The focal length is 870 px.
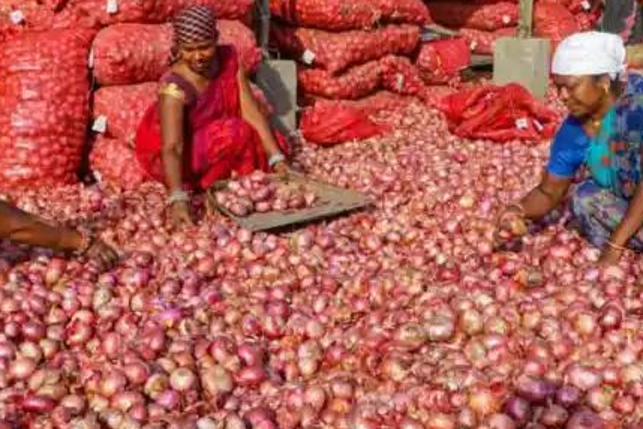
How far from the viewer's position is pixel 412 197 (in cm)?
499

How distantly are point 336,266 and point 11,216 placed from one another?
56.2 inches

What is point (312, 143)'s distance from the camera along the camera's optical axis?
6439mm

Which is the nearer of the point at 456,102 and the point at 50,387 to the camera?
the point at 50,387

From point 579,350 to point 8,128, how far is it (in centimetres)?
330

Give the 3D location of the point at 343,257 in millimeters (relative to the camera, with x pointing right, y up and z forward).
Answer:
(100, -193, 3944)

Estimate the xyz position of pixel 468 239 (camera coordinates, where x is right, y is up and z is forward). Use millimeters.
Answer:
(690, -116, 4159)

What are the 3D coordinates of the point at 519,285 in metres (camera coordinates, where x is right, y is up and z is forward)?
(0.79, -0.29, 3.57)

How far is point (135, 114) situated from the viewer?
16.4 ft

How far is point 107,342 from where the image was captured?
9.87 feet

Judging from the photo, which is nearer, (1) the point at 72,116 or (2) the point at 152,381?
(2) the point at 152,381

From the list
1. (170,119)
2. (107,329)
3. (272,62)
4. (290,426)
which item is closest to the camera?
(290,426)

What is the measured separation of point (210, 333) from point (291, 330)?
0.30 meters

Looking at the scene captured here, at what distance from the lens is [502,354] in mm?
2862

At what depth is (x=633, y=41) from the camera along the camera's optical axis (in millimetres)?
11041

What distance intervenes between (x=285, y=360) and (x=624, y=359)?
1094mm

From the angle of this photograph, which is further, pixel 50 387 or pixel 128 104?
pixel 128 104

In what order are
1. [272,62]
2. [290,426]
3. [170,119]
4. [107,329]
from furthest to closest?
[272,62], [170,119], [107,329], [290,426]

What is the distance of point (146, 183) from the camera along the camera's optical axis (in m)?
4.96

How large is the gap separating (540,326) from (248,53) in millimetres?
3134

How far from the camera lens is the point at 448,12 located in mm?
9514

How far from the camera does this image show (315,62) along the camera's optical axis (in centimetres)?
696

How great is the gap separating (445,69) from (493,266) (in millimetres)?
4423
